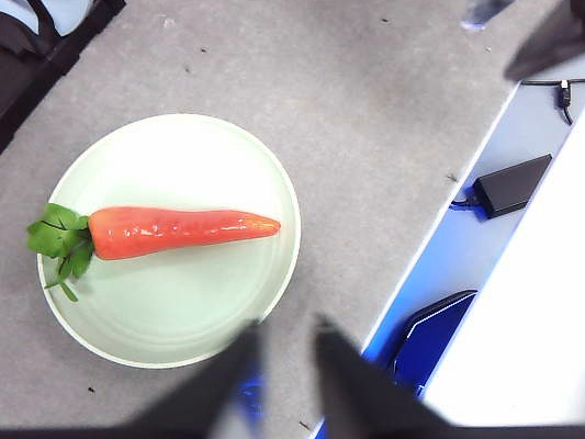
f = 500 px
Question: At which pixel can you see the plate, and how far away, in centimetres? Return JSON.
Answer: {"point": [170, 294], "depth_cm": 38}

